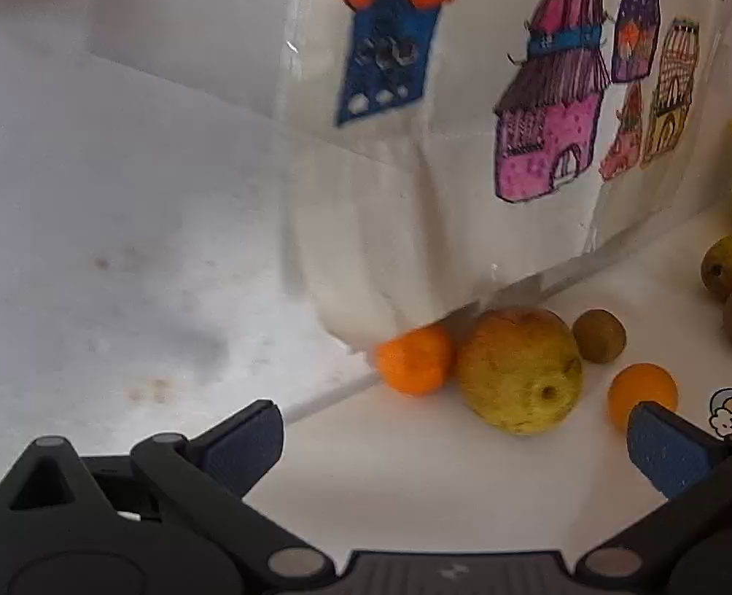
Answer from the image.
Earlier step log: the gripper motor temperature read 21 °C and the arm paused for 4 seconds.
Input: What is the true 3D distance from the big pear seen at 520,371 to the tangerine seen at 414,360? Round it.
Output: They're about 5 centimetres apart.
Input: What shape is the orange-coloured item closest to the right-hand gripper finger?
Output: It is round, like a ball.
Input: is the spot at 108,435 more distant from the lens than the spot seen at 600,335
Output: no
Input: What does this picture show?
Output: A dark two-fingered gripper faces several pieces of fruit on a white surface, beside a pale hanging sheet decorated with colourful drawings of buildings.
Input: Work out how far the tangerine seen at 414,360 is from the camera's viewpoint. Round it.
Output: It's 22 centimetres away.
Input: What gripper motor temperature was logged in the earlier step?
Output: The logged gripper motor temperature was 21 °C.
